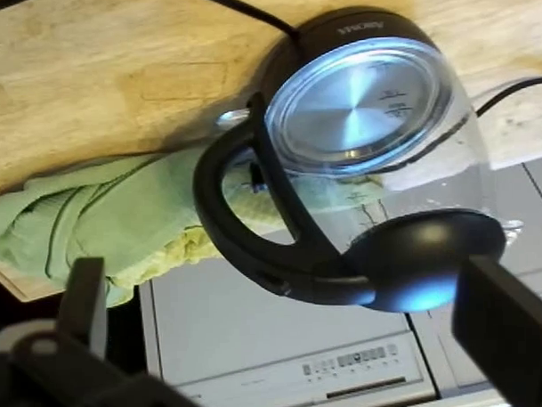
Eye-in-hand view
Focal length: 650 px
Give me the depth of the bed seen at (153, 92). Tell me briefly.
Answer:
I can't answer that: there isn't a bed in the photo.
